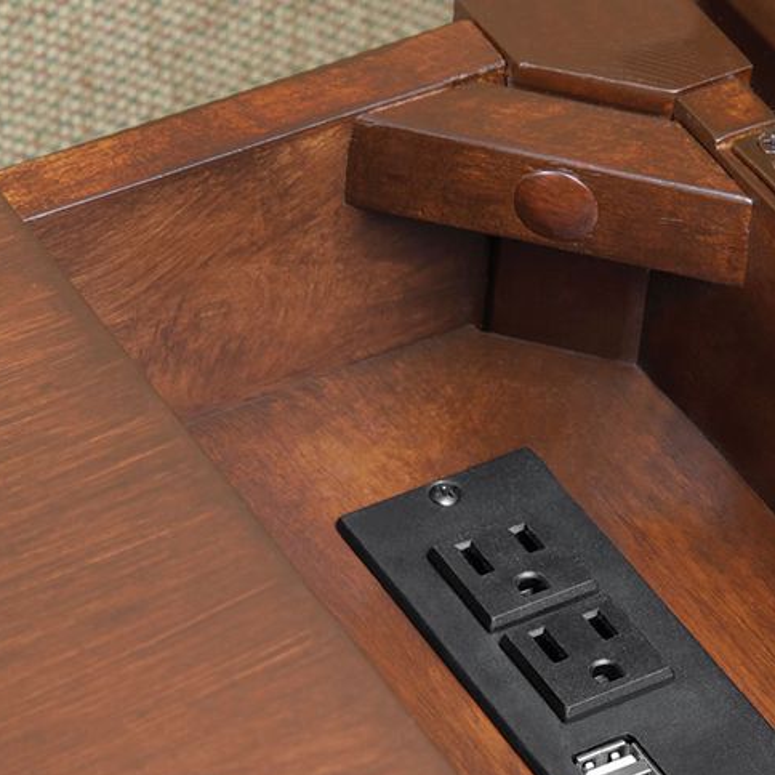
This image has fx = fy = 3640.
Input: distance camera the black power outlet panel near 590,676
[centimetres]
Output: 82.6 cm
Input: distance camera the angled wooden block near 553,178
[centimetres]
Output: 86.2 cm
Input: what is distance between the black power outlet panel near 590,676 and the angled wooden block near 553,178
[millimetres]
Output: 123 mm
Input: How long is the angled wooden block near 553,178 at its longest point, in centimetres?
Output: 9.6 cm
